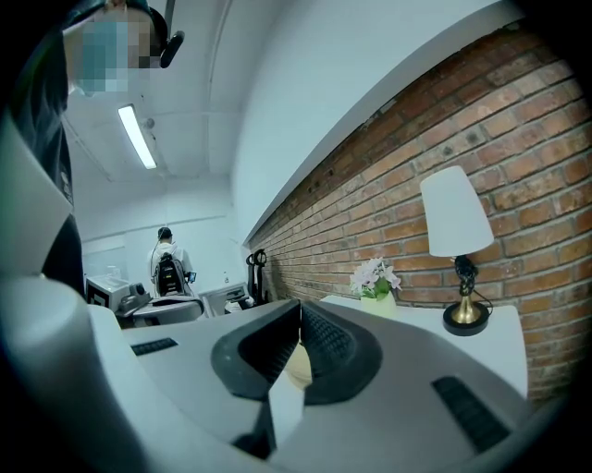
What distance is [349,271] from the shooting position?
2.121 ft

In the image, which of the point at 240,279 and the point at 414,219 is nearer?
the point at 414,219

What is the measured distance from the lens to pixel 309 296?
1.013 meters

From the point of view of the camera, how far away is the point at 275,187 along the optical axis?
2.921ft

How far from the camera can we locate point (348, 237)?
62.8 centimetres

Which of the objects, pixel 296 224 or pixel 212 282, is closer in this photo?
pixel 296 224

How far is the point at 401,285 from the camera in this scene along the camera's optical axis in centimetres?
42.7

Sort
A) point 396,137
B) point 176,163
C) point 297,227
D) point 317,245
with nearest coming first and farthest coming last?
point 396,137 < point 317,245 < point 297,227 < point 176,163

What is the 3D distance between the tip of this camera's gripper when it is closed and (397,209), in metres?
0.482

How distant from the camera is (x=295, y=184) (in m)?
0.811

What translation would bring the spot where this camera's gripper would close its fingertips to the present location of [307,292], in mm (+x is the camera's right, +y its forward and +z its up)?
(73, 921, -412)

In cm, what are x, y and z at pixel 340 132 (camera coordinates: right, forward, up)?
(15.7, 44.6, 37.4)

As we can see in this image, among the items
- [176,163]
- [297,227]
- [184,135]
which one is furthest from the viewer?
[176,163]

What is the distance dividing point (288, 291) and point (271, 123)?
1475 millimetres

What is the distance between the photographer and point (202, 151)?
211.0 cm

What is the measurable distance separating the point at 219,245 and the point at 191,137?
6.721 ft

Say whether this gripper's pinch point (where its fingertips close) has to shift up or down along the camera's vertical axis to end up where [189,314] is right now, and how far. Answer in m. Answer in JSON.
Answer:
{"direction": "down", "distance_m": 0.062}

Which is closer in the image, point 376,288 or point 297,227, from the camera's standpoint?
point 376,288

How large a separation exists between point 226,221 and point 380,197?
2952mm

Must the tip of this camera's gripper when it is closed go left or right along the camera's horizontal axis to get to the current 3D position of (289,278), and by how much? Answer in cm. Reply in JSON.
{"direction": "left", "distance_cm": 8.8}

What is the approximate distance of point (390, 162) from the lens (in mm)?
401

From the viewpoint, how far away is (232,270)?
2515mm

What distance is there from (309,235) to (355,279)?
49.2cm

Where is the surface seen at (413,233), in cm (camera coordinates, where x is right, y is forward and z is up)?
(37.4, 37.9, -0.3)

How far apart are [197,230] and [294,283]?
2399 millimetres

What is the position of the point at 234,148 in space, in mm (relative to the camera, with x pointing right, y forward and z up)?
(-1146, 2134, 1498)

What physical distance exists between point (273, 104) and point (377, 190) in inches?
34.92
